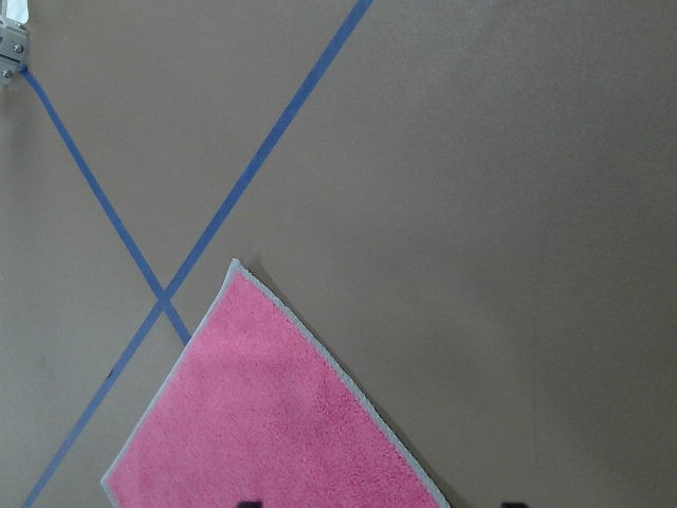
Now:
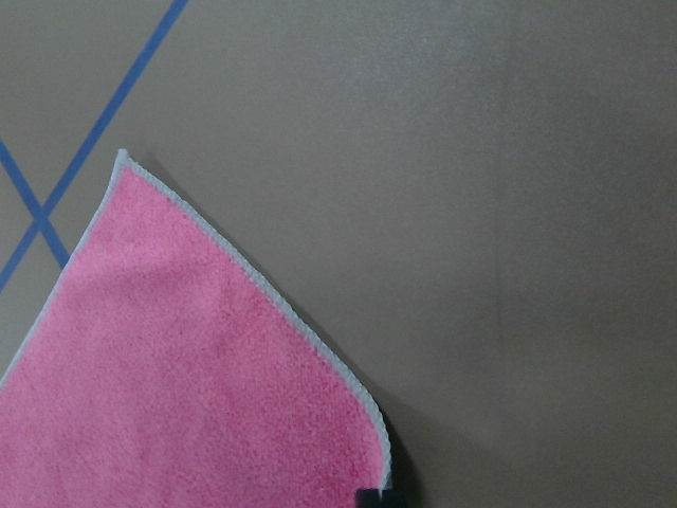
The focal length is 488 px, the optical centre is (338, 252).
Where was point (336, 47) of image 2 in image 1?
[410, 202]
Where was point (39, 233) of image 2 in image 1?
[163, 312]
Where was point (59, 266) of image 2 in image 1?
[182, 341]
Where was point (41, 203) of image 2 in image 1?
[164, 287]
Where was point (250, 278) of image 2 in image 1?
[341, 380]
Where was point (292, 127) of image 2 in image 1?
[373, 262]
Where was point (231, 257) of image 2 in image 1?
[325, 360]
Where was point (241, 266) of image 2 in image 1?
[334, 369]
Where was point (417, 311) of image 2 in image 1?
[472, 427]
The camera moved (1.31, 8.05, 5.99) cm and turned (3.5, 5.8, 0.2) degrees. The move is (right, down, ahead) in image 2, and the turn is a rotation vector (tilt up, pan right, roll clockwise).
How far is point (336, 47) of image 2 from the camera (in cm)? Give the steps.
Same point in image 1: (410, 202)
Lens distortion: small
Corrected for the turn = (410, 202) rotated by (-3.5, -5.8, -0.2) degrees = (360, 232)
Shift in y = 232 − 47 = 185 px
Pixels from centre = 232 − 252 = -20 px
Depth = (focal length × move down − pixels from centre × move ahead) / shift = (488 × 8.05 − (-20) × 5.99) / 185 = (3928.4 − (-119.8)) / 185 = 4048.2 / 185 = 21.9 cm
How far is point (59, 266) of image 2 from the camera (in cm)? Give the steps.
Same point in image 1: (182, 341)
Lens distortion: small
Corrected for the turn = (182, 341) rotated by (-3.5, -5.8, -0.2) degrees = (123, 377)
Shift in y = 377 − 266 = 111 px
Pixels from centre = 377 − 252 = 125 px
Depth = (focal length × move down − pixels from centre × move ahead) / shift = (488 × 8.05 − 125 × 5.99) / 111 = (3928.4 − 748.75) / 111 = 3179.65 / 111 = 28.6 cm
